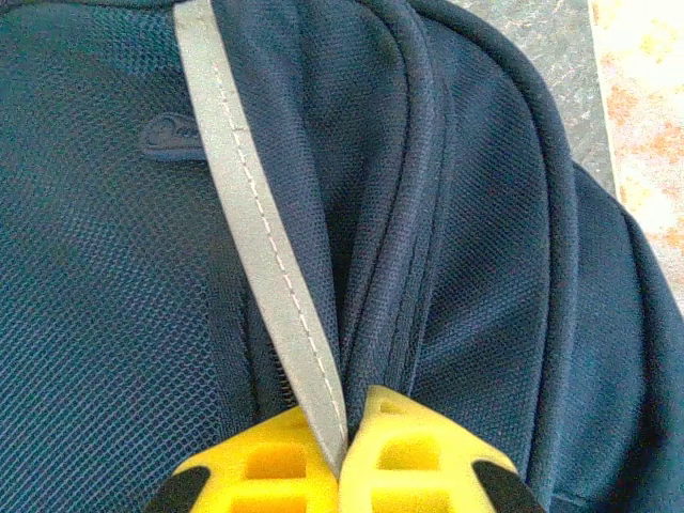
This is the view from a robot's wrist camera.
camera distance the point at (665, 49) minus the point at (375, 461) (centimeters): 51.2
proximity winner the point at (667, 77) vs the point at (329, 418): point at (329, 418)
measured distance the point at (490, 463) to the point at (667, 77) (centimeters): 73.6
